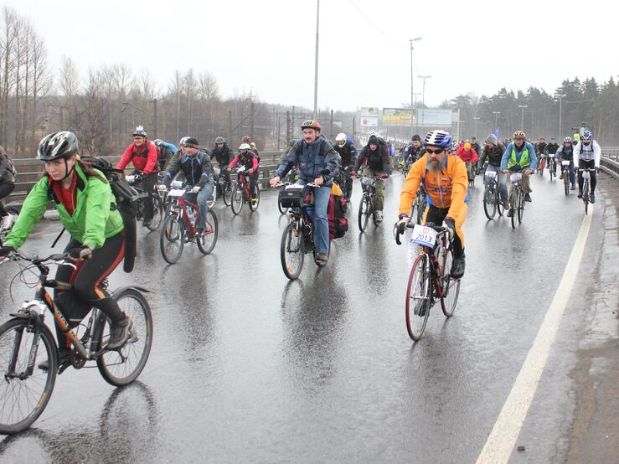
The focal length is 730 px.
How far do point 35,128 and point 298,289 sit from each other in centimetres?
6387

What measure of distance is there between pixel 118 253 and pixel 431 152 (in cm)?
327

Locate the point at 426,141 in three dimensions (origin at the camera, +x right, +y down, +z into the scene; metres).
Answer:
(1.11, -0.86, 6.94)

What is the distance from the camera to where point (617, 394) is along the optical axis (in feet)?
16.5

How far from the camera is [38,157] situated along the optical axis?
14.9 ft

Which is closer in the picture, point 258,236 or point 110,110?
point 258,236

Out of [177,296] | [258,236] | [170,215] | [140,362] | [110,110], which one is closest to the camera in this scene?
[140,362]

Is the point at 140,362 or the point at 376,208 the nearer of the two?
the point at 140,362

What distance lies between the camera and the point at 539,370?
5586 millimetres

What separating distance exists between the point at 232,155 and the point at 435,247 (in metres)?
14.4

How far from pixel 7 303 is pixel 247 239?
590 cm

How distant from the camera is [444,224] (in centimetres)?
667

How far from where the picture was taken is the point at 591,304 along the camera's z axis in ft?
25.7

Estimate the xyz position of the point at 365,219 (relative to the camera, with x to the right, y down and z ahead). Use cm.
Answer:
(111, -24, 1445)

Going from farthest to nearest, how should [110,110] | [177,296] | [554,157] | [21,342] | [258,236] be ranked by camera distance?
1. [110,110]
2. [554,157]
3. [258,236]
4. [177,296]
5. [21,342]

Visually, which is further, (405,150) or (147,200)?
(405,150)

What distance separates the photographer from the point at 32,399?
445cm

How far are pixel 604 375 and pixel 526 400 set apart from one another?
93cm

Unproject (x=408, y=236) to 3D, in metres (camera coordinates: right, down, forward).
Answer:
(1.85, 0.09, 13.67)

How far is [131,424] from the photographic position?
4490mm

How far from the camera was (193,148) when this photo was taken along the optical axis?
1153 centimetres

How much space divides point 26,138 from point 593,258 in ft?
194

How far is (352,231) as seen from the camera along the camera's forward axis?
558 inches
